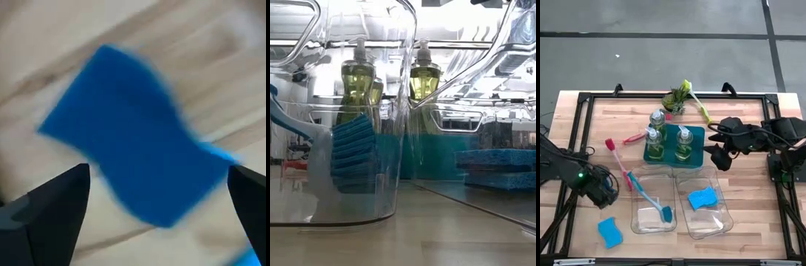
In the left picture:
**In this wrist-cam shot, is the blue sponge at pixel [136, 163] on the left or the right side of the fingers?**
Left

